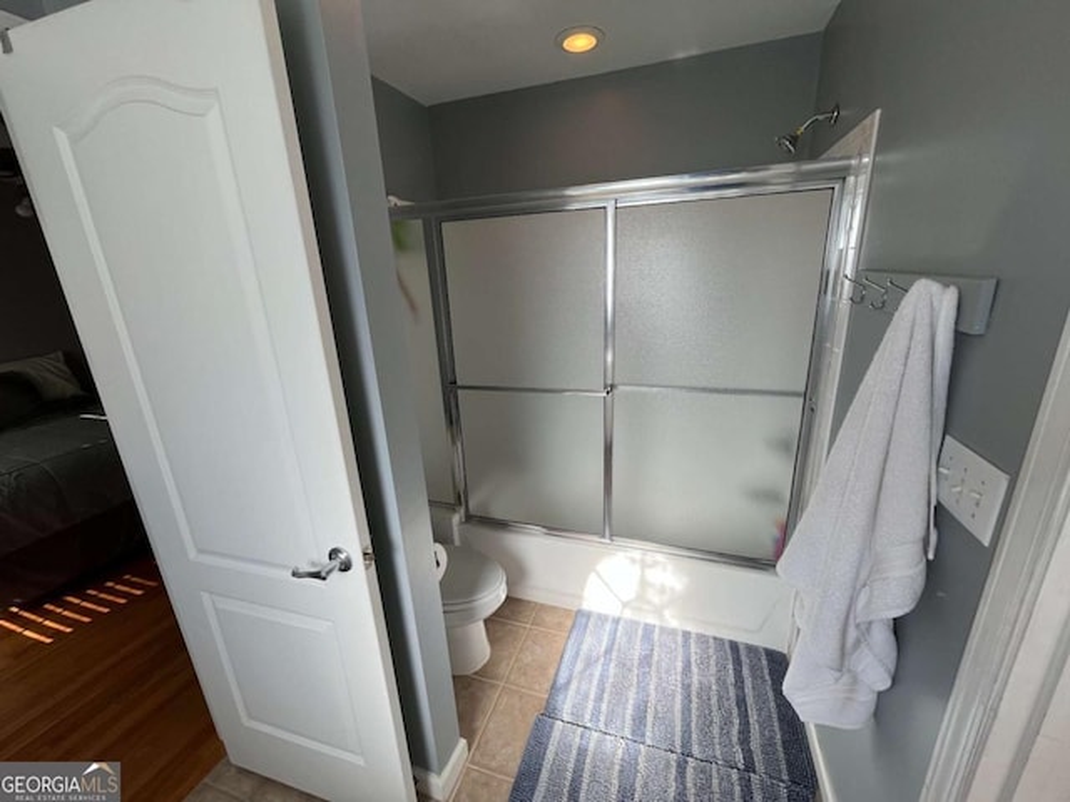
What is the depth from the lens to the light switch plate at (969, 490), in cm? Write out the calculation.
Edges: (946, 435), (988, 546)
Physical size across the view ≈ 19.4 cm
Size in the image = √((988 - 946)² + (546 - 435)²) = 119 px
Focal length ≈ 450 px
Depth = focal length · physical size / size in the image = 450 · 19.4 / 119 = 73.4 cm
